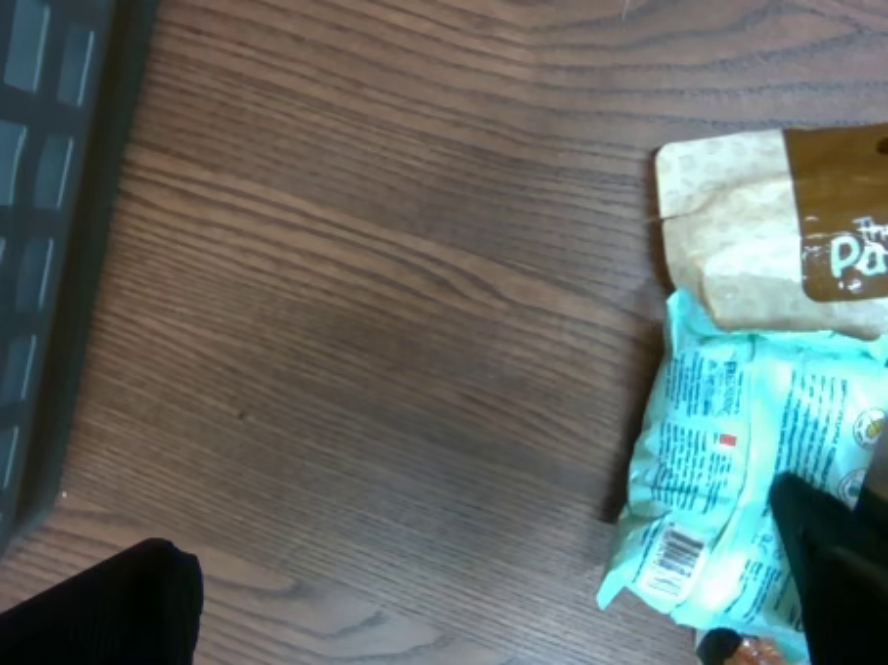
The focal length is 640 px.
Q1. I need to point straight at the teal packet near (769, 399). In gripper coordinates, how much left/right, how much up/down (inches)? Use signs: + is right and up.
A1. +3.5, -1.2

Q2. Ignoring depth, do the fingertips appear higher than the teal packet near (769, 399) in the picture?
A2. no

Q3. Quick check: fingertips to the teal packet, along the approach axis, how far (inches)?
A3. 4.2

